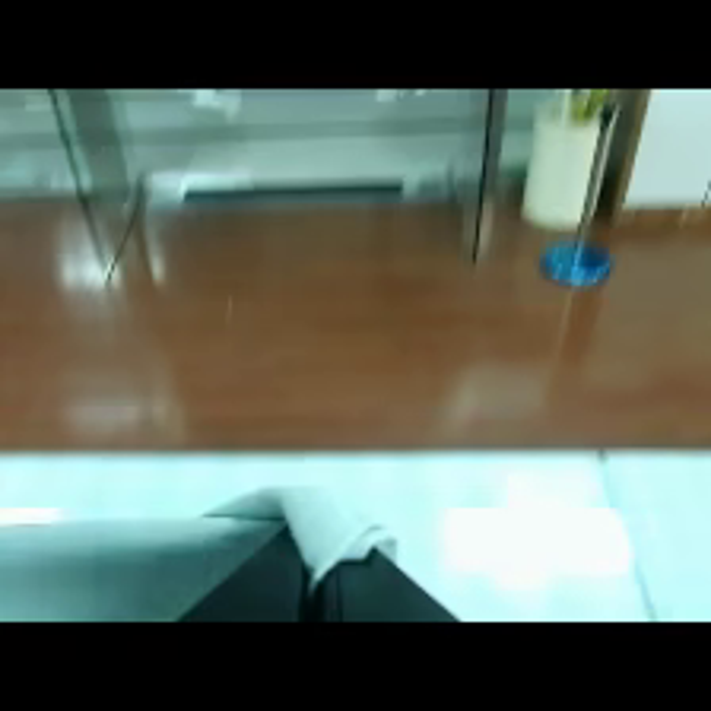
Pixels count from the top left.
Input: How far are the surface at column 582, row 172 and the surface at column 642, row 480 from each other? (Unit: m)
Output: 0.534 metres.
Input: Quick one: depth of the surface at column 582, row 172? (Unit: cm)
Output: 112.5 centimetres.
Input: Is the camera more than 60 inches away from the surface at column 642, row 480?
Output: No.
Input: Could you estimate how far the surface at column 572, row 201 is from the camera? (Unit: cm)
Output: 115.8 centimetres.
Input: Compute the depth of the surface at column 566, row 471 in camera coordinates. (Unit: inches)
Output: 33.1 inches.
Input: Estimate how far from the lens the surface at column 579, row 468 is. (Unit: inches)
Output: 33.2 inches.
